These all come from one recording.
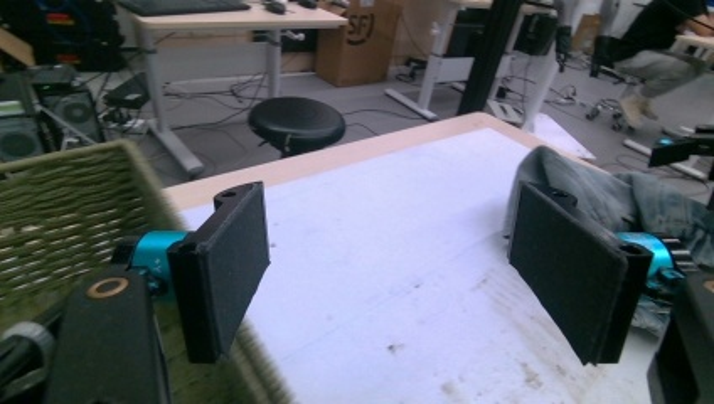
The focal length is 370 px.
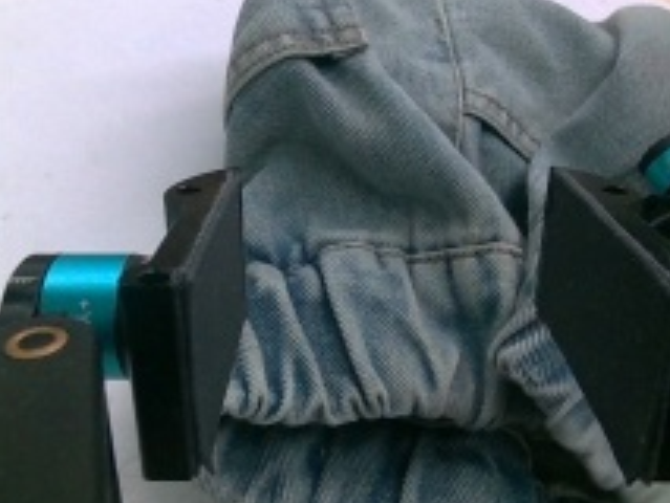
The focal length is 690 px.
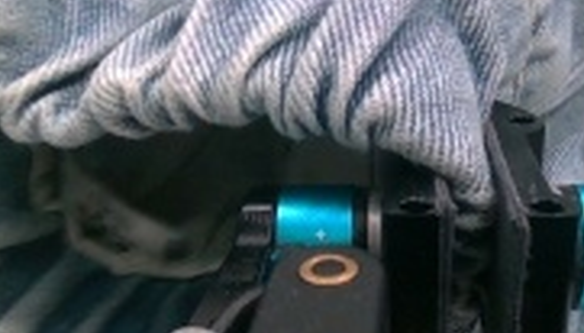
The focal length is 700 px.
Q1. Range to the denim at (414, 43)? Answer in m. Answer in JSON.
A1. {"result_m": 0.09}

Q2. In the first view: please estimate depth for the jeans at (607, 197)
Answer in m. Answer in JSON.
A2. {"result_m": 0.40}

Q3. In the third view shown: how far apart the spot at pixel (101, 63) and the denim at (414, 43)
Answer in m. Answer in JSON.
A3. {"result_m": 0.04}

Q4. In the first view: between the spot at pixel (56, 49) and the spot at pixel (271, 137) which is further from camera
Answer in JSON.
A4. {"result": "spot at pixel (56, 49)"}

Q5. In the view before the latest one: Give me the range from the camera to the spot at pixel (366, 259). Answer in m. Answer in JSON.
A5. {"result_m": 0.17}

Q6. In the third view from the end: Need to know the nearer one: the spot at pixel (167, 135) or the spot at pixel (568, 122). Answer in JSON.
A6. {"result": "spot at pixel (167, 135)"}

